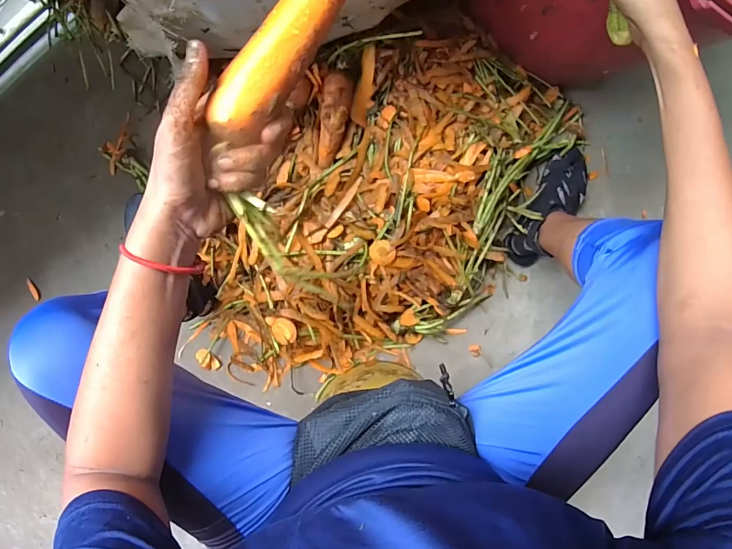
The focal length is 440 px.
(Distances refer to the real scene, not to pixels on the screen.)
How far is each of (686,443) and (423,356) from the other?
0.651 m

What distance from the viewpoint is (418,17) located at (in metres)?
0.665

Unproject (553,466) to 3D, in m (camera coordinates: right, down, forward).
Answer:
(0.194, 0.183, 0.385)

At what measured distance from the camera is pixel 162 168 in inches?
10.01

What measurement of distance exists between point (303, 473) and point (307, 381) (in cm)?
42.3

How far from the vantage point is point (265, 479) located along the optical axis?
0.399 meters

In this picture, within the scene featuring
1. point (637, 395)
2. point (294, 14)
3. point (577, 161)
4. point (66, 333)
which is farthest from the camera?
point (577, 161)

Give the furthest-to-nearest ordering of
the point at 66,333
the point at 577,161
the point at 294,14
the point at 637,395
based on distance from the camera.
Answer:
1. the point at 577,161
2. the point at 637,395
3. the point at 66,333
4. the point at 294,14

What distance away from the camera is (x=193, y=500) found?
36.2cm

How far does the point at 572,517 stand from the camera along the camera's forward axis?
223 millimetres

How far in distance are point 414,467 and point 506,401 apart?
0.137m

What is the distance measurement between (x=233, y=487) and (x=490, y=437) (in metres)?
0.266

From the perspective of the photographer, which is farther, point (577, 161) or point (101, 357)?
point (577, 161)

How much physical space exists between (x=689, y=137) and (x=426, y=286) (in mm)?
539

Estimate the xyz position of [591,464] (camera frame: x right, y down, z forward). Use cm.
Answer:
(24.1, 18.6, 38.6)

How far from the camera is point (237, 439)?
1.326 ft

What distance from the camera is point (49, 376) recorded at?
29.4 centimetres

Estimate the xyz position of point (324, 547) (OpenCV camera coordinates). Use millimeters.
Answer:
(-20, 155, 217)

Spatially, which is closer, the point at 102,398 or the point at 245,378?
the point at 102,398

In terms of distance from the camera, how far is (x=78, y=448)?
0.255m

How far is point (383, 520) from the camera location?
23.7 centimetres

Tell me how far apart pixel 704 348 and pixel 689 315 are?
0.027 meters

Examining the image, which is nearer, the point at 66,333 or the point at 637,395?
the point at 66,333
